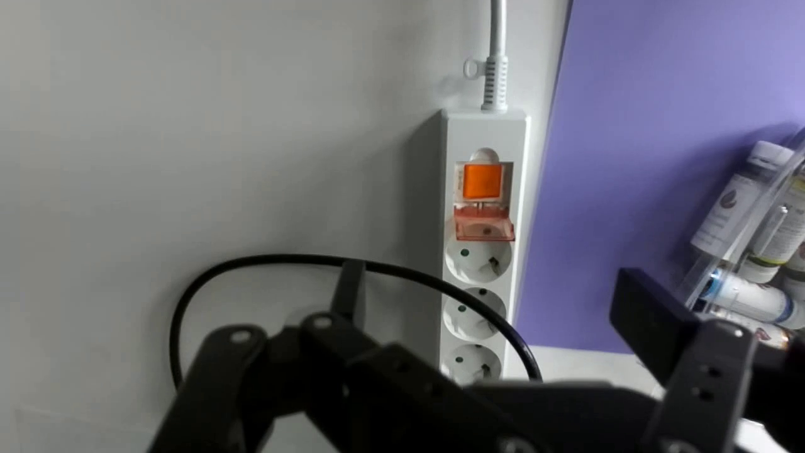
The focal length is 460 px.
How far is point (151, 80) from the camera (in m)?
0.296
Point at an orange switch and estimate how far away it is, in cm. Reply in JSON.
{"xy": [482, 173], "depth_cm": 26.7}
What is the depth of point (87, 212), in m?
0.333
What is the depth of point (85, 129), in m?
0.310
